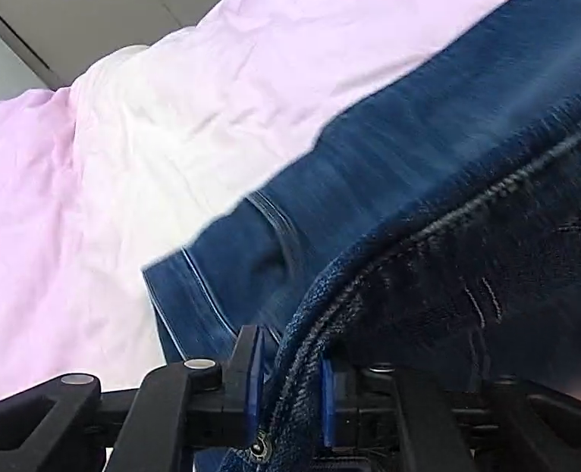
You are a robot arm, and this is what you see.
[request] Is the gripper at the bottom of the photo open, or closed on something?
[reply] Closed on something
[request] Of the two, the spot at pixel [208, 306] and the spot at pixel [9, 8], which is closest to the camera?
[reply] spot at pixel [208, 306]
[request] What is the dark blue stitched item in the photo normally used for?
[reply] Wearing as clothing
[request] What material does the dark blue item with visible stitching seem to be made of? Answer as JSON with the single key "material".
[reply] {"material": "denim"}
[request] Depth of the spot at pixel [181, 310] from the viewer, in centimetres? Just the number.
[reply] 33.8
[request] Which is at a greater distance from the camera, the pink floral bedspread seen at [26, 194] or the spot at pixel [179, 232]?
[reply] pink floral bedspread seen at [26, 194]
[request] depth of the spot at pixel [152, 451]
Give it in centimetres. Just the number.
[reply] 7.5
